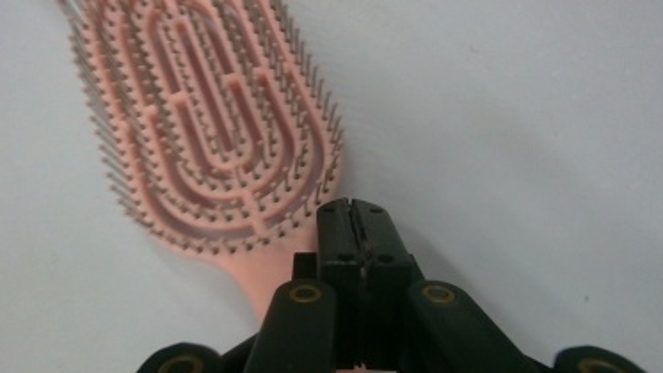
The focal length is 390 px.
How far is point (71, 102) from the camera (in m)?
0.137
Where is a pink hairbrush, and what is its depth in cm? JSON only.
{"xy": [215, 119], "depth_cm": 10.7}
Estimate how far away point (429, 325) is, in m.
0.063
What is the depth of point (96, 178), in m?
0.131
